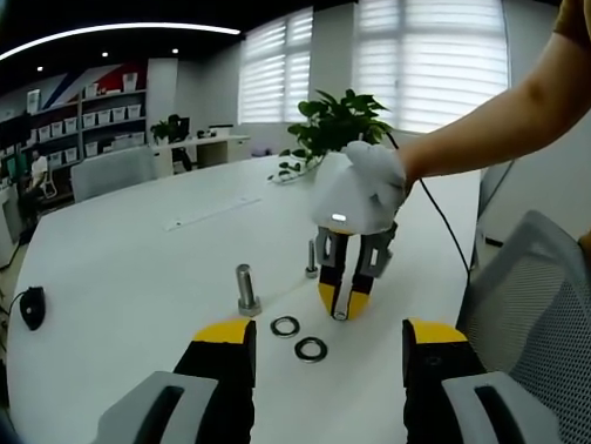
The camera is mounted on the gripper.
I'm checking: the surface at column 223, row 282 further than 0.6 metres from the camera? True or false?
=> False
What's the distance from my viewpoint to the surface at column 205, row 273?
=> About 39.0 centimetres.
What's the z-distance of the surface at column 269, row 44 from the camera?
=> Approximately 313.2 centimetres.
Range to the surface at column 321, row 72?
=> 259.3 centimetres or so.
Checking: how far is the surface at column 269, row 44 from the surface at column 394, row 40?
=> Around 212.9 centimetres.
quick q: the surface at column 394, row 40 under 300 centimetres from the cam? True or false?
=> True
